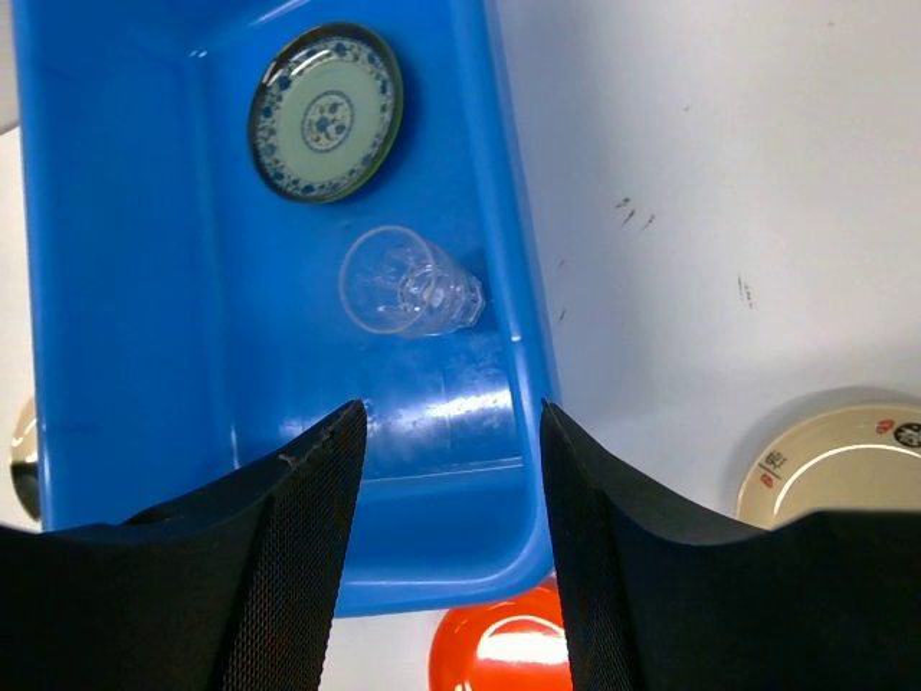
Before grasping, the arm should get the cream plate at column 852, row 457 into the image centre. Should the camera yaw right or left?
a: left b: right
b
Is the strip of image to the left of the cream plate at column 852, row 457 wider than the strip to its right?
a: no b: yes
b
